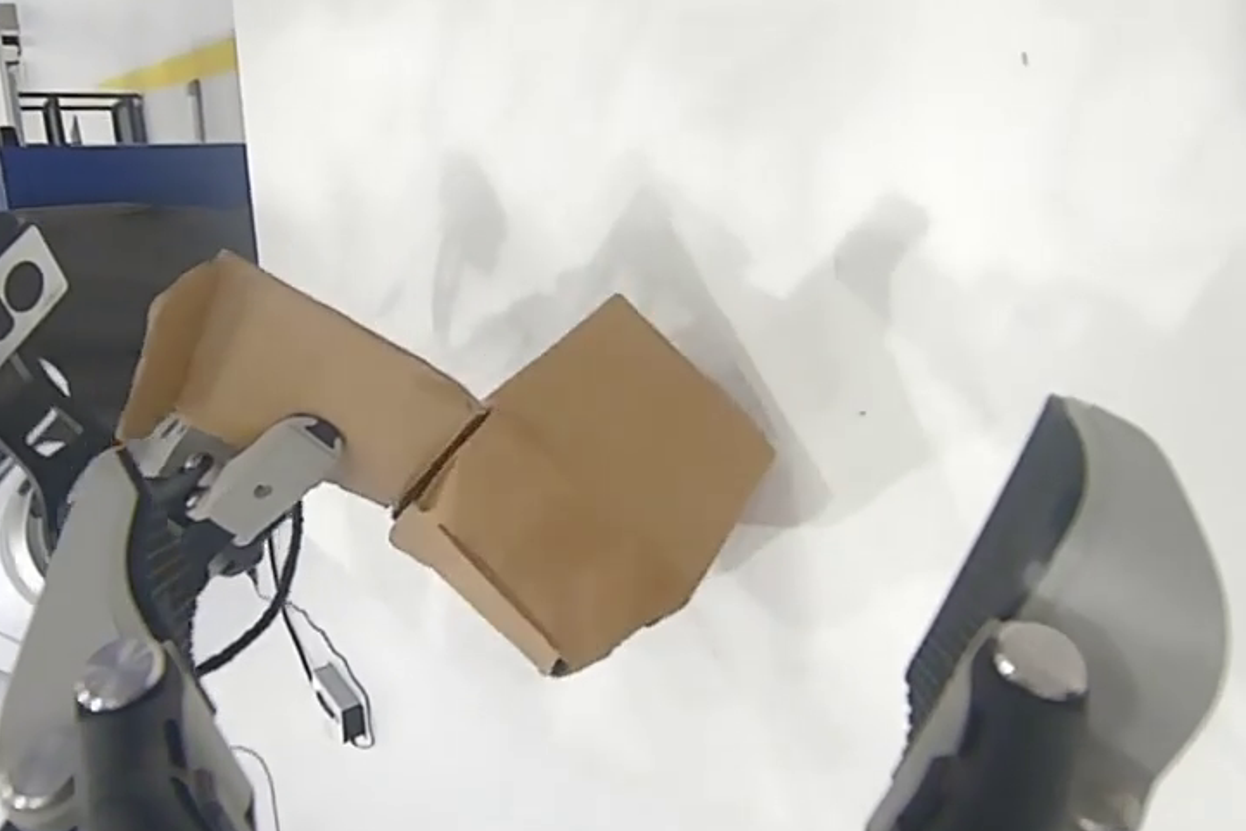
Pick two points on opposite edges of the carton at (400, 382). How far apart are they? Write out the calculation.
Real size ≈ 19.6 cm
Endpoints: (196, 268), (713, 557)
Size in pixels = √((713 − 196)² + (557 − 268)²) = 592 px
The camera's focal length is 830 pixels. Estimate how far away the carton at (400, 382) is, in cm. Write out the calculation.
Depth = focal length × real size ÷ size in pixels = 830 × 19.6 ÷ 592 = 27.5 cm
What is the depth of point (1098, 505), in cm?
7.7
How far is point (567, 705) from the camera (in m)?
0.425
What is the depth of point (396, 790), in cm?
63.3
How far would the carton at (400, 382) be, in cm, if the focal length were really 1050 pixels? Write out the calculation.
Depth = focal length × real size ÷ size in pixels = 1050 × 19.6 ÷ 592 = 34.8 cm
